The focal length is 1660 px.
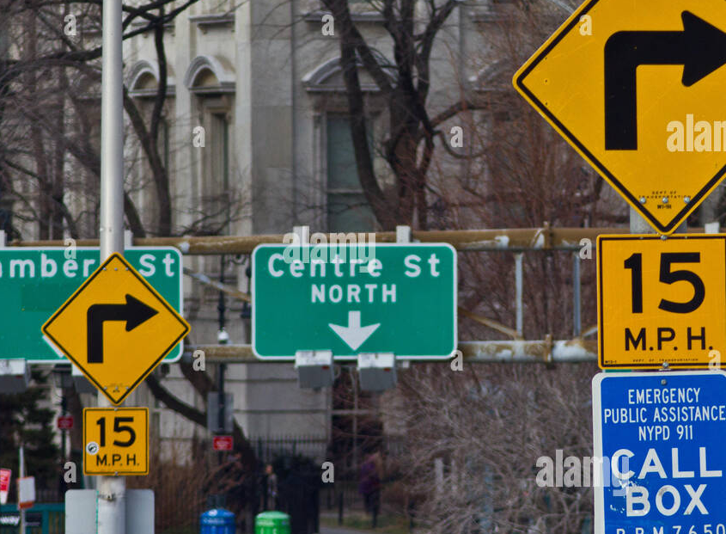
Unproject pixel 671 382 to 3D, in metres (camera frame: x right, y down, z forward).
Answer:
(0.96, 0.36, 5.19)

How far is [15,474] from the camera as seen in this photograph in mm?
39461

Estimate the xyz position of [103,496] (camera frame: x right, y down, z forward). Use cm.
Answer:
(-178, 158, 1134)

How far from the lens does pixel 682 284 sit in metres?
5.27

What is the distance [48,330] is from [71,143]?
1826 centimetres

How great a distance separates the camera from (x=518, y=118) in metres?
29.1

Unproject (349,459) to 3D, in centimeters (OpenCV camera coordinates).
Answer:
(-34, 471, 4057)

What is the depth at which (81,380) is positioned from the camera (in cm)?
1529

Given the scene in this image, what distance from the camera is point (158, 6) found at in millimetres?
32748

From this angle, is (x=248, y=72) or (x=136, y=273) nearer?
(x=136, y=273)

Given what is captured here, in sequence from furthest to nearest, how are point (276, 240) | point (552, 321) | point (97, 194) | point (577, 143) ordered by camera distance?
point (97, 194), point (552, 321), point (276, 240), point (577, 143)

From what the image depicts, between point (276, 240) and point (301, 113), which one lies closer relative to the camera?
point (276, 240)

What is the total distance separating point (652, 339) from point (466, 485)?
721 inches

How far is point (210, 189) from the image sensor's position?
130 ft

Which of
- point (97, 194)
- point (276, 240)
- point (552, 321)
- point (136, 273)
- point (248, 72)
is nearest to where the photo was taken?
point (136, 273)

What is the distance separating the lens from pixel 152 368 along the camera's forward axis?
11.8 m

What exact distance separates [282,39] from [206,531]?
12.8 metres

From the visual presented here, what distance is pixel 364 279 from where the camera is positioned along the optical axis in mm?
17285

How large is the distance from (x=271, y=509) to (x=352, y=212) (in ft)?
25.6

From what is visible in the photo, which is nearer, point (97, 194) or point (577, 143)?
point (577, 143)

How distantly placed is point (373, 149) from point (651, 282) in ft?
107

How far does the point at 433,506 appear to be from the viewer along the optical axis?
78.1ft

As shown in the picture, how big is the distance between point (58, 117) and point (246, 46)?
10345 mm
